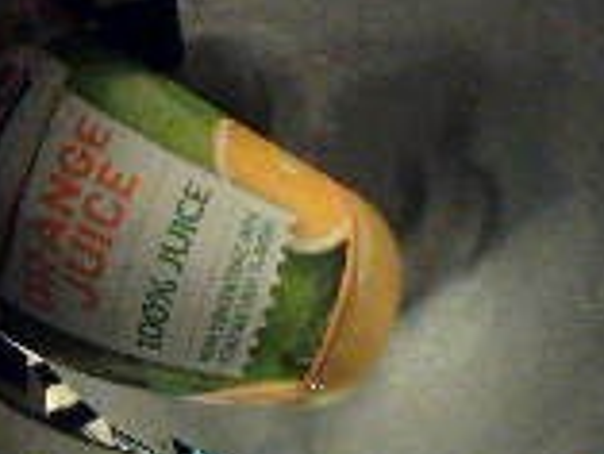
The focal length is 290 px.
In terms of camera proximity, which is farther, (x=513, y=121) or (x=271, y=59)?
(x=271, y=59)

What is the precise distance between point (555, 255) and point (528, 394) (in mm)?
126

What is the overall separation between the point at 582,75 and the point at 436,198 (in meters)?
0.201

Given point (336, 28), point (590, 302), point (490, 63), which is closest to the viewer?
point (590, 302)

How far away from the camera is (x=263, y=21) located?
11.84 inches

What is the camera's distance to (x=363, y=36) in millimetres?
254

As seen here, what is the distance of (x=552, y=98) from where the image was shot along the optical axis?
0.592 ft

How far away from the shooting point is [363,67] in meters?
0.250

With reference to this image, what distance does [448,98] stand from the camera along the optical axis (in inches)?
8.57

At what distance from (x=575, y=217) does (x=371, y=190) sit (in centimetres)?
18.0

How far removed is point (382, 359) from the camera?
0.223 meters

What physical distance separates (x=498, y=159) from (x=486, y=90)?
68 mm

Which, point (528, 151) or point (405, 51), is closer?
point (528, 151)

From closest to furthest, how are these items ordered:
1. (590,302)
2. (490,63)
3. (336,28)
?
1. (590,302)
2. (490,63)
3. (336,28)

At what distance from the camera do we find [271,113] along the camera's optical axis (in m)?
0.279

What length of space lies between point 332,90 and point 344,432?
30.6 centimetres

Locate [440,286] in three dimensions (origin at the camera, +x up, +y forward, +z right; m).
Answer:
(-0.049, 0.209, 0.105)

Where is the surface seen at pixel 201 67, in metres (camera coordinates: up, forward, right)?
(0.173, 0.326, -0.128)

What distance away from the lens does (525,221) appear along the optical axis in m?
0.186

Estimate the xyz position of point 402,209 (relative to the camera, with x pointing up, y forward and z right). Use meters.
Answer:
(0.014, 0.225, 0.078)

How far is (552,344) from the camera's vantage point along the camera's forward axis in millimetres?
168

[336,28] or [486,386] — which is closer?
[486,386]

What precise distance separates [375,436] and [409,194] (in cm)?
21.4
